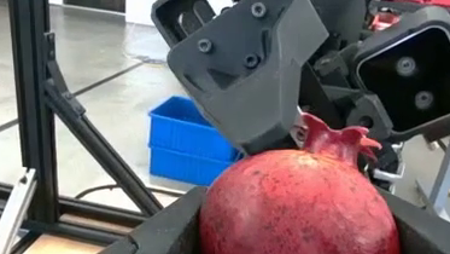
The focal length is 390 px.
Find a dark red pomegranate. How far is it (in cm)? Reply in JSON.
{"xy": [297, 248], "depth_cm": 7.2}
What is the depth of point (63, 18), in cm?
536.8
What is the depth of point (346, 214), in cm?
7.5
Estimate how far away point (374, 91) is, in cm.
19.5
